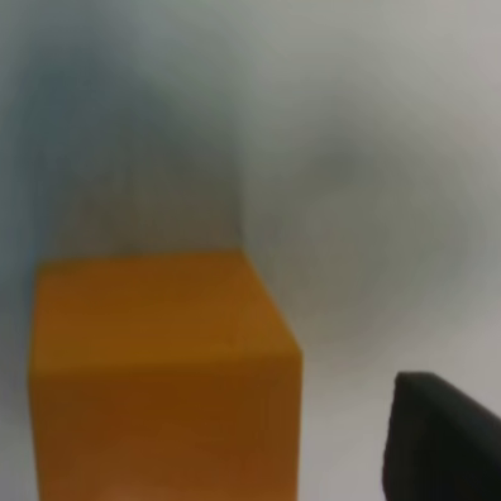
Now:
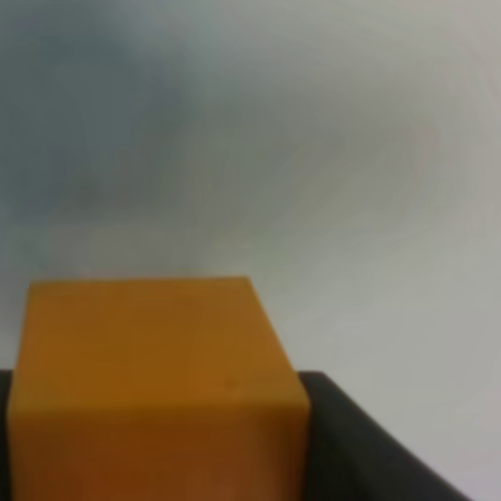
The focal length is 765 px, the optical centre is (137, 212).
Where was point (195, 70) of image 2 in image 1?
[383, 20]
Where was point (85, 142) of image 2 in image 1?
[236, 87]
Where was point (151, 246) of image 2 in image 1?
[280, 227]
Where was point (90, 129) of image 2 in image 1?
[245, 72]
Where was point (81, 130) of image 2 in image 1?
[235, 72]
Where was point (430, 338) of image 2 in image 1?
out of view
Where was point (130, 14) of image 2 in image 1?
out of view
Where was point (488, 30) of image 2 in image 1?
out of view
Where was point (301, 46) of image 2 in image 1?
out of view
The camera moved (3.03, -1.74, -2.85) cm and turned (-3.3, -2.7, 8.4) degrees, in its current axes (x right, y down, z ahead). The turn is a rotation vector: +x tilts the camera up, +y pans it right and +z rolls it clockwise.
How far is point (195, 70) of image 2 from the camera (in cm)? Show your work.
In image 1: (383, 20)
Lens distortion: small
With the camera's turn undone = (383, 20) rotated by (3.3, 2.7, -8.4) degrees = (393, -69)
Shift in x = 393 − 195 = 198 px
Pixels from centre = 393 − 137 = 256 px
Depth = (focal length × move right − pixels from centre × move ahead) / shift = (765 × 3.03 − 256 × (-2.85)) / 198 = (2317.95 − (-729.6)) / 198 = 3047.55 / 198 = 15.4 cm
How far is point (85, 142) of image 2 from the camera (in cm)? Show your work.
In image 1: (236, 87)
Lens distortion: small
With the camera's turn undone = (236, 87) rotated by (3.3, 2.7, -8.4) degrees = (251, 24)
Shift in x = 251 − 85 = 166 px
Pixels from centre = 251 − 137 = 114 px
Depth = (focal length × move right − pixels from centre × move ahead) / shift = (765 × 3.03 − 114 × (-2.85)) / 166 = (2317.95 − (-324.9)) / 166 = 2642.85 / 166 = 15.9 cm
